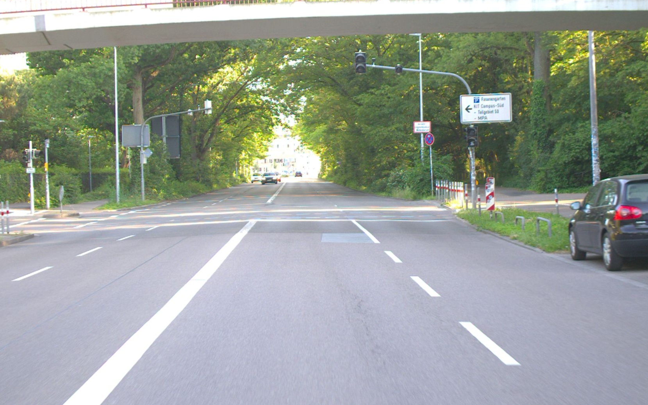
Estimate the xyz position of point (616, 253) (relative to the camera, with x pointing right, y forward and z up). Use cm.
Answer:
(467, 2145, -81)

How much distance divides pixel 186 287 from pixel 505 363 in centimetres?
746

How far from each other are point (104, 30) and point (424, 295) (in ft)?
64.4

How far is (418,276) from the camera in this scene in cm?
1961

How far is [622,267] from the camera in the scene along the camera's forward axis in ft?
69.0

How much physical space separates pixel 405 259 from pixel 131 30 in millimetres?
13928

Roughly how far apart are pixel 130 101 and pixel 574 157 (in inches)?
932

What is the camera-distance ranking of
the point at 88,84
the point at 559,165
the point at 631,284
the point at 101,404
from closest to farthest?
the point at 101,404 < the point at 631,284 < the point at 559,165 < the point at 88,84

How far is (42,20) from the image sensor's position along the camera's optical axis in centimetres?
3371

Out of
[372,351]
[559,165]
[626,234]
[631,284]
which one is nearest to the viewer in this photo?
[372,351]

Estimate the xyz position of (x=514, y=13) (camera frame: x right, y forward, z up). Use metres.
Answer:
(4.89, 34.34, 4.82)

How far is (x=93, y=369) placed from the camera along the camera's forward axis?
34.0ft

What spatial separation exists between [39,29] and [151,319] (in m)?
21.5

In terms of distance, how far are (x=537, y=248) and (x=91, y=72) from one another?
5039cm

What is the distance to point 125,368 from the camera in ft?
34.0

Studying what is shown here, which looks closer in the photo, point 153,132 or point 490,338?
point 490,338

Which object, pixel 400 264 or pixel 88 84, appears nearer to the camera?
pixel 400 264

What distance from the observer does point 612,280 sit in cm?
1949

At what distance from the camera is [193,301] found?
15.6 m

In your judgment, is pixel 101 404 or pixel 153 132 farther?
pixel 153 132

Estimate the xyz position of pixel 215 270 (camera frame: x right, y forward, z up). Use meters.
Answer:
(-1.64, 20.34, -1.02)

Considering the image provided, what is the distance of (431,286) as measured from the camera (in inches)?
704

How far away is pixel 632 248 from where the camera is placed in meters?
20.9
